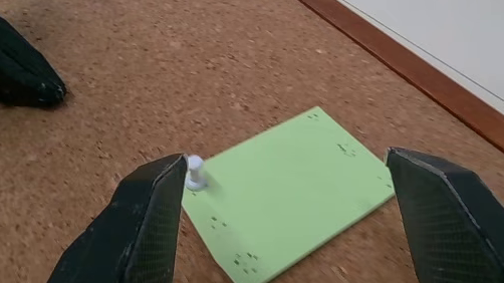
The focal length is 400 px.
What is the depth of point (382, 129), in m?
0.170
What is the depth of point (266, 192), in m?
0.146
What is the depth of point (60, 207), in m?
0.138
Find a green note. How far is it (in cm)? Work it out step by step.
Pixel: (286, 193)
Opposite edges: (249, 138), (321, 245)
Size in the image = √((321 - 249)² + (245 - 138)²) = 129 px
Physical size ≈ 5.1 cm
Distance = focal length × physical size / size in the image = 400 × 5.1 / 129 = 15.8 cm
